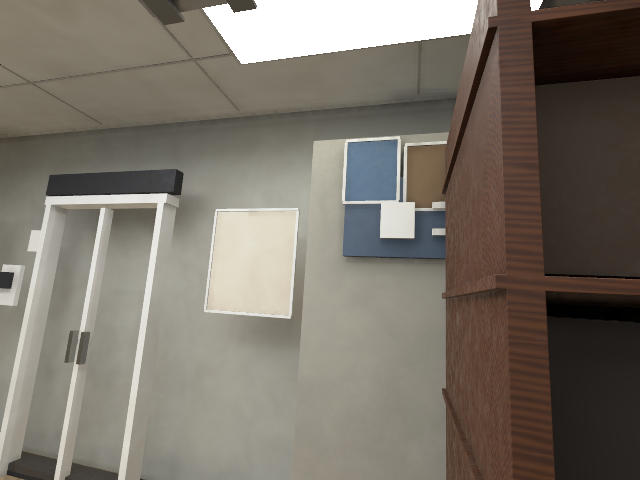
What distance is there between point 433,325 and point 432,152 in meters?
1.037

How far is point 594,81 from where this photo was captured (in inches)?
34.31

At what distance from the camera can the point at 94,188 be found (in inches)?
120.40

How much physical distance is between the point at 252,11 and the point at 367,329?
76.90 inches

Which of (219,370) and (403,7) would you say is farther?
(219,370)

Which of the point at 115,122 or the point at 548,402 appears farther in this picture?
the point at 115,122

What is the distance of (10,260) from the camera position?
3708 millimetres

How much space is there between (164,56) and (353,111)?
152.5cm

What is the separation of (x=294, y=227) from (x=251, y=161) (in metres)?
1.033

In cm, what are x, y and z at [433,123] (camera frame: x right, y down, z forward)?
(92.5, -94.9, 278.6)

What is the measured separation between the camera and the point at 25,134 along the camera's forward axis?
3963 mm

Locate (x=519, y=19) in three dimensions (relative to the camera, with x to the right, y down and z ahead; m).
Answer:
(0.453, -0.501, 0.777)

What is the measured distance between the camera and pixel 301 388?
208.4 cm

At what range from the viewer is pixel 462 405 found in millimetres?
1233

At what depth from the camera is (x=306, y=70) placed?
2.553m

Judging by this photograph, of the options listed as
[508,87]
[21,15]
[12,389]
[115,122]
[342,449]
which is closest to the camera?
[508,87]

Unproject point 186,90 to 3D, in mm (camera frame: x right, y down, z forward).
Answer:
(-1133, -1268, 2900)

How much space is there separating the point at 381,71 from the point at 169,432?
3366 millimetres

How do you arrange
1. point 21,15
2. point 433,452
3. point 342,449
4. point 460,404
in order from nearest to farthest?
1. point 460,404
2. point 433,452
3. point 342,449
4. point 21,15

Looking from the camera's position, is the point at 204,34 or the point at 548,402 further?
the point at 204,34

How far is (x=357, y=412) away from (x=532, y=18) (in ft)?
6.371

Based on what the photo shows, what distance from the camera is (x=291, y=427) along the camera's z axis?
104.01 inches

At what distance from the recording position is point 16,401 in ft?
9.440
